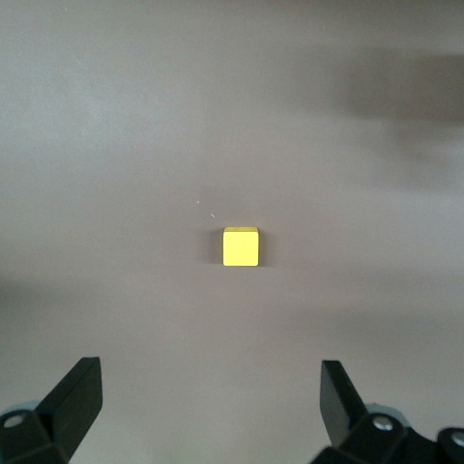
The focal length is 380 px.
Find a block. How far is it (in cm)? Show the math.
Location: (241, 248)
Edges: (241, 227), (241, 265)
Apparent size = 265 - 227 = 38 px
Physical size ≈ 5.3 cm
Depth = focal length × physical size / apparent size = 380 × 5.3 / 38 = 53.0 cm
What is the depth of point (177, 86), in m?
0.547
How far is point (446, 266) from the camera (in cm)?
58.5
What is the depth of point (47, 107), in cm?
55.4
